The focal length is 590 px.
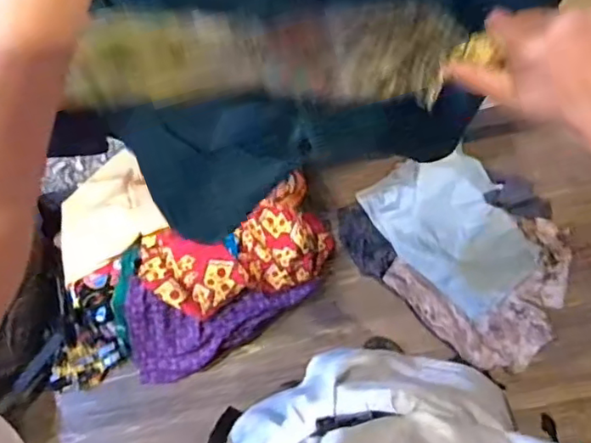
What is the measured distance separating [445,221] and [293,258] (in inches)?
16.15

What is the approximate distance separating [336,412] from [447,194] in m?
1.056

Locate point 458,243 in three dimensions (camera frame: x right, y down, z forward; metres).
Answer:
(0.416, 0.058, 1.501)

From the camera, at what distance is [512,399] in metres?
1.436

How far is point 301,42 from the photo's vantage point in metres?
0.391

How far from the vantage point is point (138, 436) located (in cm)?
144.0

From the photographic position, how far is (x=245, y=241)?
1408 millimetres

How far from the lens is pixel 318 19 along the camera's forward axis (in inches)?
15.54

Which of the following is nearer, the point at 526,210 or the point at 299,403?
the point at 299,403

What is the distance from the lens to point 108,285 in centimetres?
132.6

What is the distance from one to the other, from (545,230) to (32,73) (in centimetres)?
144.5

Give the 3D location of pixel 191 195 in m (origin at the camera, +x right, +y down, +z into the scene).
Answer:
(-0.116, -0.029, 0.656)

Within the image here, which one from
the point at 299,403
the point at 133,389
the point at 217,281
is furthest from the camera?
the point at 133,389

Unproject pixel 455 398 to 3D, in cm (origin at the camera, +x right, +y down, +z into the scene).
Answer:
(16.3, 18.0, 59.7)

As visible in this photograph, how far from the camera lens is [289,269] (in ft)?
4.629

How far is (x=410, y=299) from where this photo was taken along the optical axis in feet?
4.706

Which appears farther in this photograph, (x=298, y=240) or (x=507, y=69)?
(x=298, y=240)

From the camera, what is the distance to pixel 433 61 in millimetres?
397

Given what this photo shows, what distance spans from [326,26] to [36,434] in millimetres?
1346

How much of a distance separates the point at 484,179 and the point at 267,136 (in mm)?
1016

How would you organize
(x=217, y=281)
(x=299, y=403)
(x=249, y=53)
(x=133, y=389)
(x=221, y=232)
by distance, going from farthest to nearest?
(x=133, y=389) → (x=217, y=281) → (x=221, y=232) → (x=299, y=403) → (x=249, y=53)

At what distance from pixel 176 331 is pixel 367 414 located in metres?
0.899

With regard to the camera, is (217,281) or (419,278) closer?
(217,281)
